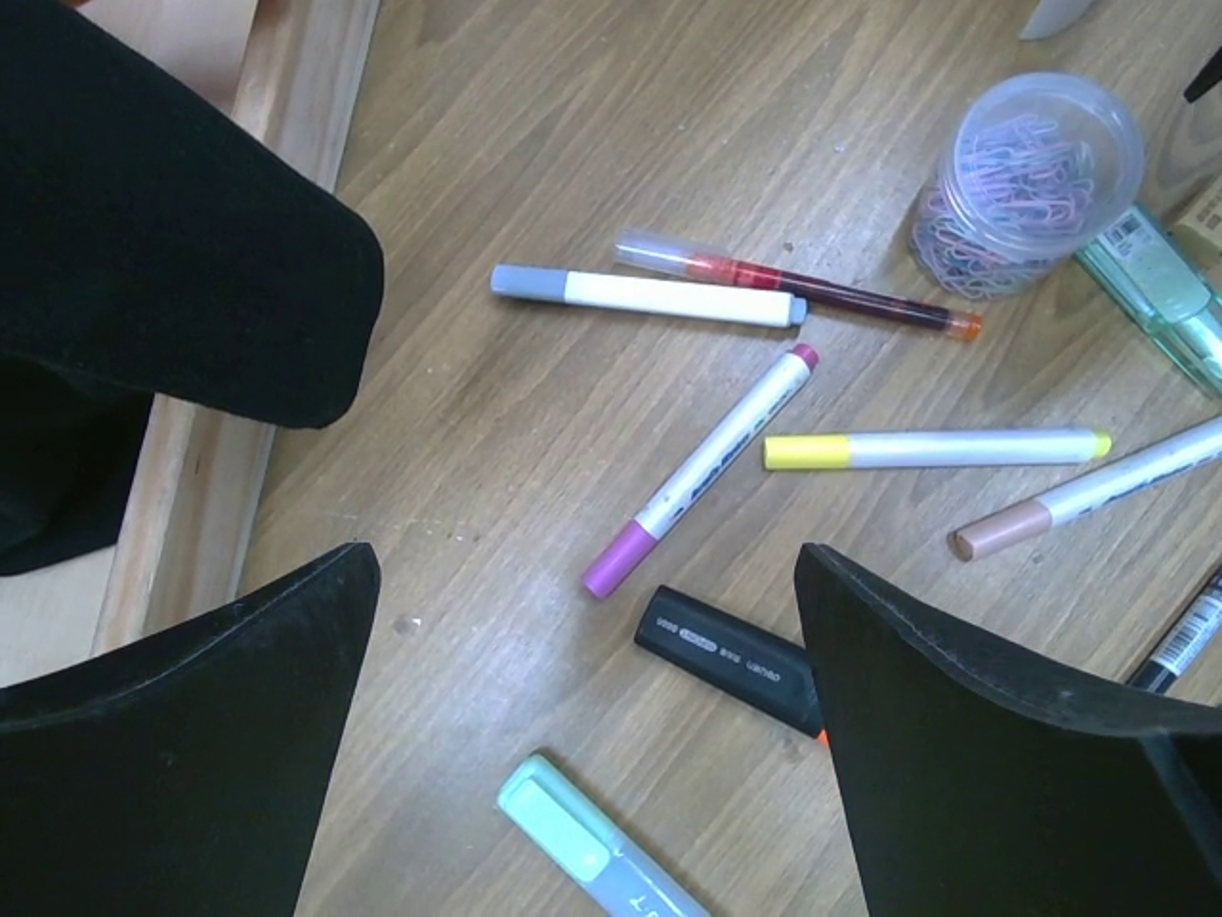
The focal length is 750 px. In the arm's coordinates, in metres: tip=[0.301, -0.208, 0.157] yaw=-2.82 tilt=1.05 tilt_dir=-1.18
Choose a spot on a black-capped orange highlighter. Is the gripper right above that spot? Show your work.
Black-capped orange highlighter: at (736, 656)
Spot straight below the gripper: (641, 578)
Error right in the image: about 0.034 m
Error up in the image: about -0.028 m
Image right, in the arm's axes = (cos(yaw), sin(yaw)) = (cos(-2.82), sin(-2.82)) = (-0.949, -0.316)
Image up, in the arm's axes = (-sin(yaw), cos(yaw)) = (0.316, -0.949)
Move = error right * image right + error up * image up = 0.034 * (-0.949, -0.316) + (-0.028) * (0.316, -0.949) = (-0.041, 0.016) m
Goal = tip + move = (0.301, -0.208) + (-0.041, 0.016) = (0.260, -0.192) m
Length of the move = sqrt((-0.041)^2 + 0.016^2) = 0.044 m
Lined up (within 0.02 m)? 0.044 >= 0.02, so no
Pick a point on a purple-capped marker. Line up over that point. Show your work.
Purple-capped marker: at (701, 469)
Spot straight below the gripper: (641, 578)
Error right in the image: about 0.024 m
Error up in the image: about 0.040 m
Image right, in the arm's axes = (cos(yaw), sin(yaw)) = (cos(-2.82), sin(-2.82)) = (-0.949, -0.316)
Image up, in the arm's axes = (-sin(yaw), cos(yaw)) = (0.316, -0.949)
Move = error right * image right + error up * image up = 0.024 * (-0.949, -0.316) + 0.040 * (0.316, -0.949) = (-0.010, -0.046) m
Goal = tip + move = (0.301, -0.208) + (-0.010, -0.046) = (0.291, -0.254) m
Length of the move = sqrt((-0.010)^2 + (-0.046)^2) = 0.047 m
Lined up already (within 0.02 m)? 0.047 >= 0.02, so no
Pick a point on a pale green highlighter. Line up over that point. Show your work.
Pale green highlighter: at (592, 851)
Spot straight below the gripper: (641, 578)
Error right in the image: about -0.017 m
Error up in the image: about -0.095 m
Image right, in the arm's axes = (cos(yaw), sin(yaw)) = (cos(-2.82), sin(-2.82)) = (-0.949, -0.316)
Image up, in the arm's axes = (-sin(yaw), cos(yaw)) = (0.316, -0.949)
Move = error right * image right + error up * image up = -0.017 * (-0.949, -0.316) + (-0.095) * (0.316, -0.949) = (-0.014, 0.096) m
Goal = tip + move = (0.301, -0.208) + (-0.014, 0.096) = (0.287, -0.112) m
Length of the move = sqrt((-0.014)^2 + 0.096^2) = 0.097 m
Lined up already (within 0.02 m)? 0.097 >= 0.02, so no
